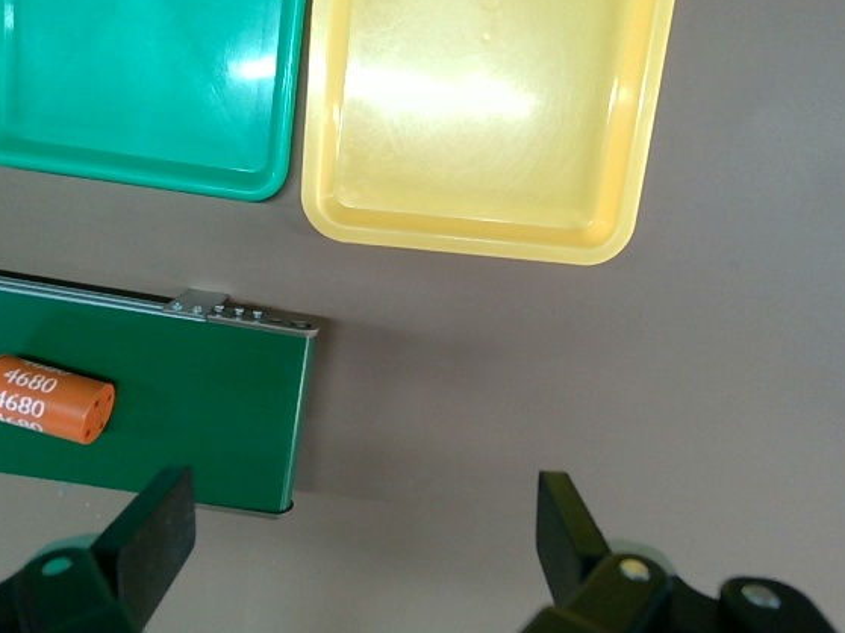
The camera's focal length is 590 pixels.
Operator: Distance from the end of the fingers to the yellow tray at x=488, y=49, please. Roughly is fine. Tell me briefly.
Robot: The yellow tray at x=488, y=49 is located 384mm from the end effector's fingertips.
Operator: Distance from the end of the fingers to the orange cylinder, please. Roughly is fine. Tell me briefly.
Robot: The orange cylinder is located 368mm from the end effector's fingertips.
Operator: Distance from the end of the fingers to the green tray at x=130, y=34, please. Roughly is fine. Tell me briefly.
Robot: The green tray at x=130, y=34 is located 432mm from the end effector's fingertips.
